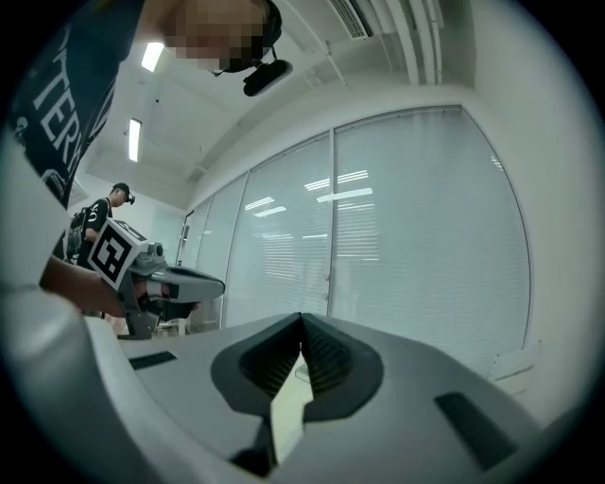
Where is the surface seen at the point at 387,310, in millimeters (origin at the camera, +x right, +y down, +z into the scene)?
(393, 327, 575)

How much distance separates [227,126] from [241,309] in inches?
110.35

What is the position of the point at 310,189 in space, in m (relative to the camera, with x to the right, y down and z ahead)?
(0.052, -0.373, 1.001)

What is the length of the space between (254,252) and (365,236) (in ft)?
2.871

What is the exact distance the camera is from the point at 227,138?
2.163 m

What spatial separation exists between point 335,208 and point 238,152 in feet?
6.929

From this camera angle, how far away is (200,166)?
110.43 inches

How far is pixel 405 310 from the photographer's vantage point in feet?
1.740

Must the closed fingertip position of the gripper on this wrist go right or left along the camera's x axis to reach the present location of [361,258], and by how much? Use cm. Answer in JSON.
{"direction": "right", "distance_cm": 30.8}

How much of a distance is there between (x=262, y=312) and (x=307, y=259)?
544 mm

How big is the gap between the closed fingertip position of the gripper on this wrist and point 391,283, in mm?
663

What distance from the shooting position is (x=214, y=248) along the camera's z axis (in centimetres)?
164.9

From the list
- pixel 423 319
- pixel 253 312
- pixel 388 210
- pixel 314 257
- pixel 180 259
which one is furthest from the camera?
pixel 180 259

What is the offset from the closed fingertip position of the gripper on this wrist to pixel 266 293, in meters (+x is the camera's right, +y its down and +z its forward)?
(-0.268, 0.336, 0.892)

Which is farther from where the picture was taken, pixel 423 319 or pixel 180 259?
pixel 180 259

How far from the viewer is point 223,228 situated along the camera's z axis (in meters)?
1.612

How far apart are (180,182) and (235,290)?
12.949 feet

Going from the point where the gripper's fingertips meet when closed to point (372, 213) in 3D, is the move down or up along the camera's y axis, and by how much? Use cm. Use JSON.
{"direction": "up", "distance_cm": 20.4}

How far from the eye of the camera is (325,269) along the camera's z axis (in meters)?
0.795

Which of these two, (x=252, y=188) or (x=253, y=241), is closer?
(x=253, y=241)

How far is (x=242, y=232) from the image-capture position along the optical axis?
1.356 metres

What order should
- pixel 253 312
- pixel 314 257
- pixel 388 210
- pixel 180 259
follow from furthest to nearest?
pixel 180 259 > pixel 253 312 > pixel 314 257 > pixel 388 210

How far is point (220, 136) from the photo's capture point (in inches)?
82.34

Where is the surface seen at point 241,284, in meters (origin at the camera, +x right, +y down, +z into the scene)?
(-0.550, 0.385, 1.182)

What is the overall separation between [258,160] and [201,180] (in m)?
2.660

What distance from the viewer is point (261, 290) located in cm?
103.0

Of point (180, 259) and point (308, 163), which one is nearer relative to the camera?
point (308, 163)
